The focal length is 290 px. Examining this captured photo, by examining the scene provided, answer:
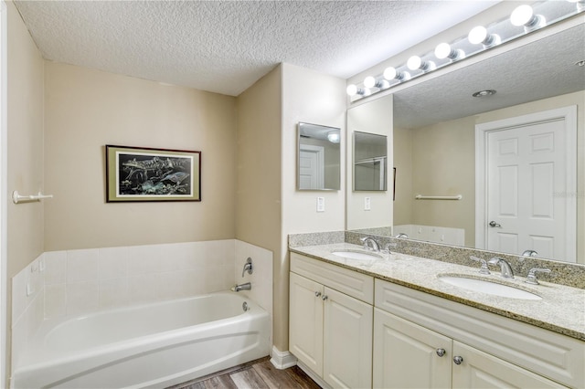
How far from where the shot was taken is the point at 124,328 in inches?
95.9

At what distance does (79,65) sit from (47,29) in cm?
53

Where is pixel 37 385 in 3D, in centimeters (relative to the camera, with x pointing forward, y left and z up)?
(167, 145, -109)

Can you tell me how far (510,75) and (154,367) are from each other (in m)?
2.83

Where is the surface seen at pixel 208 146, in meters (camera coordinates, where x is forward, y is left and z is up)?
(2.89, 0.83, 0.48)

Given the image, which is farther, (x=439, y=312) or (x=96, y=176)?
(x=96, y=176)

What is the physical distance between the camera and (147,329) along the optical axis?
251 centimetres

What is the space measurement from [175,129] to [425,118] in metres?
2.14

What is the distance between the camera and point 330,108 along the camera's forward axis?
8.18 feet

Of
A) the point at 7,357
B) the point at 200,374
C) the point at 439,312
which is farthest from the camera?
the point at 200,374

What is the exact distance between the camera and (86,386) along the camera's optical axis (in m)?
1.77

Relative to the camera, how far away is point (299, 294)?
218 centimetres

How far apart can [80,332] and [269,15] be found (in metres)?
2.66

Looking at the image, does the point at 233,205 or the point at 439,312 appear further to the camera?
the point at 233,205

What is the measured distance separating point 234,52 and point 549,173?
6.67 feet

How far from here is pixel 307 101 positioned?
7.79 ft

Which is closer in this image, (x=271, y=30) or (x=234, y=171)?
(x=271, y=30)

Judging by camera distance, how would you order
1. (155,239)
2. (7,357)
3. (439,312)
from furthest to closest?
(155,239) > (7,357) > (439,312)

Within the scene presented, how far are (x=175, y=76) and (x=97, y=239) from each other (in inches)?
60.1

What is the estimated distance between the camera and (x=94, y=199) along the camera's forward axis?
241 cm

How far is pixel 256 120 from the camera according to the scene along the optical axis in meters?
2.65

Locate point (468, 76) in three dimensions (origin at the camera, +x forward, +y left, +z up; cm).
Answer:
(178, -107, 72)

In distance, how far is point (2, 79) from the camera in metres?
1.41
